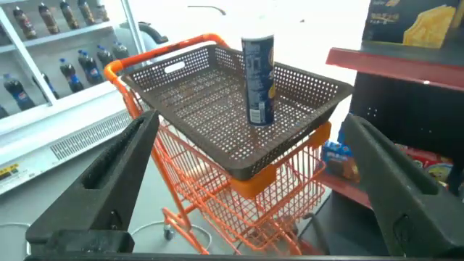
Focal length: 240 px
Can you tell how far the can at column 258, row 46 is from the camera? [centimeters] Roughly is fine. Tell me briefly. The can at column 258, row 46 sits 44 cm from the camera.
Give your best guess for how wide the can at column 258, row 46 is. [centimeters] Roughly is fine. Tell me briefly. The can at column 258, row 46 is roughly 6 cm across.
